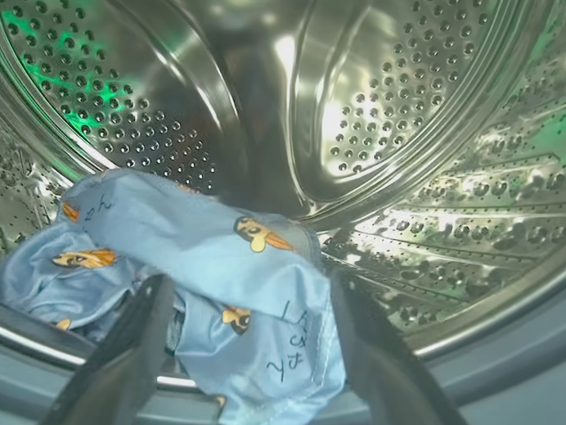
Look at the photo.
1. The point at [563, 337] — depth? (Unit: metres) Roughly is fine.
Looks like 0.12 m.
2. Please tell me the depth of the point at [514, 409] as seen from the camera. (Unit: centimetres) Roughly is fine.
About 12 cm from the camera.
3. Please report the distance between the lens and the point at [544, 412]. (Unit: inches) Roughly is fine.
5 in, roughly.
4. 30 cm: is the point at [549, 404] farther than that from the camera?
no
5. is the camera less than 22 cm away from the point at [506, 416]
yes
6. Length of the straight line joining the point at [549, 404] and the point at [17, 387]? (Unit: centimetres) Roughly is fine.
The distance is about 18 cm.
